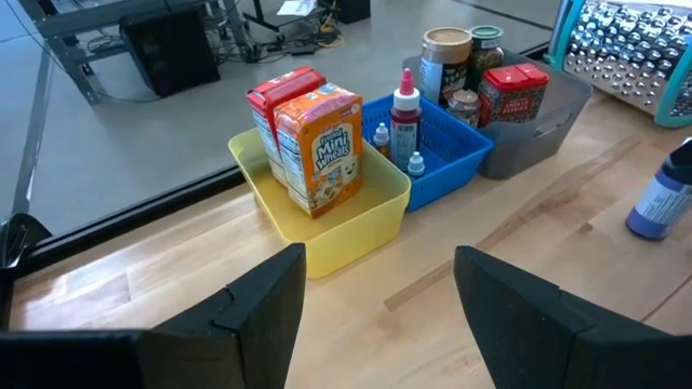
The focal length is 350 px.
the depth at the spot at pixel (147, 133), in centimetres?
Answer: 211.6 centimetres
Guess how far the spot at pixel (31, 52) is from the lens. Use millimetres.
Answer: 3240 millimetres
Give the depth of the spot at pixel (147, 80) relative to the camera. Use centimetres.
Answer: 234.5 centimetres
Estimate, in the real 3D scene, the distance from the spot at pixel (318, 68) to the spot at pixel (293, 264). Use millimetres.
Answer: 2614 millimetres
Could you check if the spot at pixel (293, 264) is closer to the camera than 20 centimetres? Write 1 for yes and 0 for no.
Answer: 1
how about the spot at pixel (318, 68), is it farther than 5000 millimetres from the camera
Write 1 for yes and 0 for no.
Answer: 0
